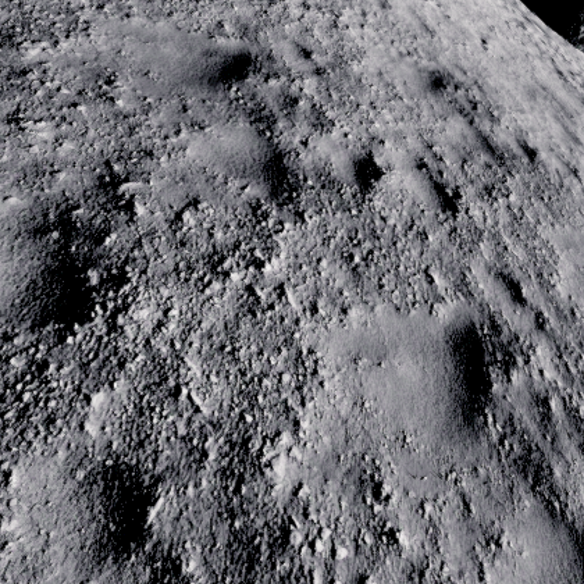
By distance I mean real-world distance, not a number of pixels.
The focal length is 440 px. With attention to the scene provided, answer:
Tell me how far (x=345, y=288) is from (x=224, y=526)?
2.02 m

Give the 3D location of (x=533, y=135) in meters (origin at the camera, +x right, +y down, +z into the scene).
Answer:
(4.41, -2.84, 7.93)

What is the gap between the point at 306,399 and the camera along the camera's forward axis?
2.94 meters

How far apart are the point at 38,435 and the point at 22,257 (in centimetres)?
116

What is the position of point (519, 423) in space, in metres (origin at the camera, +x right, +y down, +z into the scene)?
(1.86, 1.07, 3.51)

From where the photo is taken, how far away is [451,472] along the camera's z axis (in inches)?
119

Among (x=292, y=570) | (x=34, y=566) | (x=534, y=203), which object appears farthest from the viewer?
(x=534, y=203)

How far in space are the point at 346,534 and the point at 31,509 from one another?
1624 mm

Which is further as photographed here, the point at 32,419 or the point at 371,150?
the point at 371,150

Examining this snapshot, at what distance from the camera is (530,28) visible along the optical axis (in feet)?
66.5

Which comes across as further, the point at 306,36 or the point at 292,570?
the point at 306,36

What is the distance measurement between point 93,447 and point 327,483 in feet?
4.35

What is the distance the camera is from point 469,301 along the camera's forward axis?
420 cm

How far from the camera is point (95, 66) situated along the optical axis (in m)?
4.28

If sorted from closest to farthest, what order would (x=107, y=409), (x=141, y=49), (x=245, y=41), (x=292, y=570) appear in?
(x=292, y=570) → (x=107, y=409) → (x=141, y=49) → (x=245, y=41)

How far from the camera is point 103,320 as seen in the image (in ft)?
9.12

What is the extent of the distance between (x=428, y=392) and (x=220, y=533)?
1.83 m

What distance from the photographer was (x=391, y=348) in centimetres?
348

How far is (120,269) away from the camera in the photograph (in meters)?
3.04

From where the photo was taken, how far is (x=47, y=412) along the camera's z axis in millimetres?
2372

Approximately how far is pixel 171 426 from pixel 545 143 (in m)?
8.36

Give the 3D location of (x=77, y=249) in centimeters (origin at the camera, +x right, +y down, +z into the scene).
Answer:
(-141, -28, 302)

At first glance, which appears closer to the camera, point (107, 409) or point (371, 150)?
point (107, 409)
